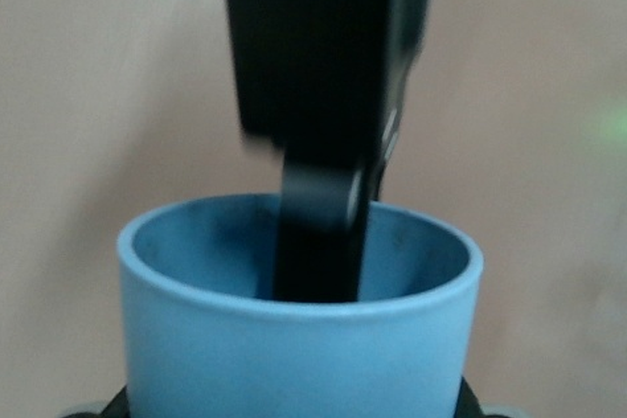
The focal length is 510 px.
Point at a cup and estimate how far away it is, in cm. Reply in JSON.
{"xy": [265, 401], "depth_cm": 9.4}
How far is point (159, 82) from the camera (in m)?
0.457
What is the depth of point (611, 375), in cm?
60.9
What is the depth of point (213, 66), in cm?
47.6
